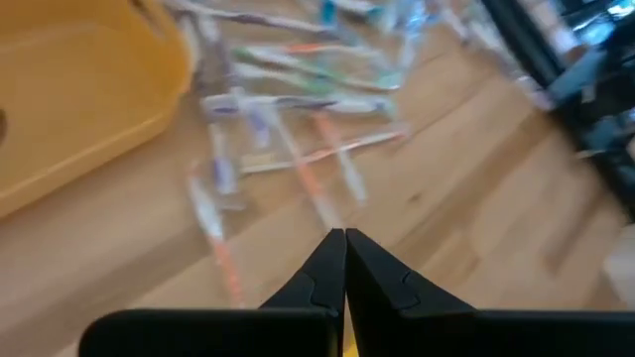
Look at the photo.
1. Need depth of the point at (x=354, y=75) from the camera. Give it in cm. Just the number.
35
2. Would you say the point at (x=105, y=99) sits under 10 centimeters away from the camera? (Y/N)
N
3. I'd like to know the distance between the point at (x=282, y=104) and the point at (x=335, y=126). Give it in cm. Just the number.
6
